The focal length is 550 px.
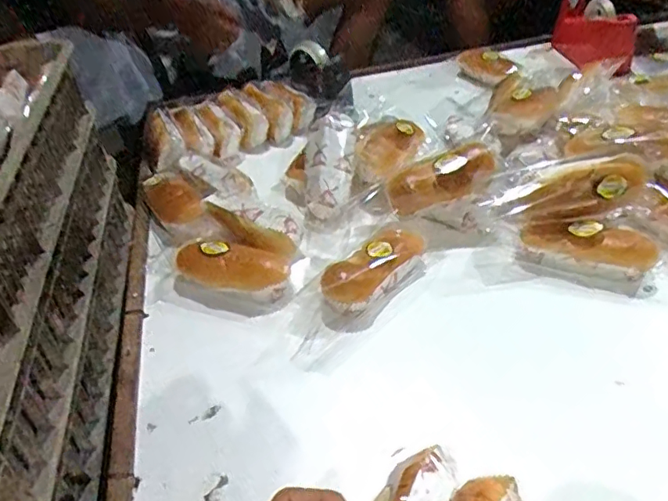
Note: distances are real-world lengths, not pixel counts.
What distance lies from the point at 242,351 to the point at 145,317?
13.0 centimetres

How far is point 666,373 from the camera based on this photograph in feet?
1.755

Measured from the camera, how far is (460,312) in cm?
61.1

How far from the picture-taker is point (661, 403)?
512mm

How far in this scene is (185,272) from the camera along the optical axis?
67.5cm

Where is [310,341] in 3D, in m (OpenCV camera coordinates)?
(-0.025, 0.098, 0.593)

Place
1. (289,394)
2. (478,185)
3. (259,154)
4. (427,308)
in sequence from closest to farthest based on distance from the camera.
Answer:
1. (289,394)
2. (427,308)
3. (478,185)
4. (259,154)

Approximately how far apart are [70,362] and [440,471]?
0.343 metres

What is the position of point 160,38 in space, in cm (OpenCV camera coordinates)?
(-31.9, -39.0, 101.2)

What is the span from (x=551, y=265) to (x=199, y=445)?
43.1cm

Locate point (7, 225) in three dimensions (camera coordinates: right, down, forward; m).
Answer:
(-0.273, -0.021, 0.458)

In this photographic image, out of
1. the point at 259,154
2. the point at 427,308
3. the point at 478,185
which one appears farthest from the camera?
the point at 259,154

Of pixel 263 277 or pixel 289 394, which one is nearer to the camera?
pixel 289 394

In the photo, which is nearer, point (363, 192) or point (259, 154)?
point (363, 192)

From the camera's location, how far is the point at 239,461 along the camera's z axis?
19.46 inches

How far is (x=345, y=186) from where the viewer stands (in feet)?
2.397

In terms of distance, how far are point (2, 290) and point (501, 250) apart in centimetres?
52.9

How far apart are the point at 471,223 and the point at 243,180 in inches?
11.84

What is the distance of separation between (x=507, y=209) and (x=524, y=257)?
70 millimetres

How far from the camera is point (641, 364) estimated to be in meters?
0.546

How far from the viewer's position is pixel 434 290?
634 millimetres

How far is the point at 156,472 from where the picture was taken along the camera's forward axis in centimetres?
49.7

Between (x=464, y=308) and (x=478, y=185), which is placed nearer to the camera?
(x=464, y=308)
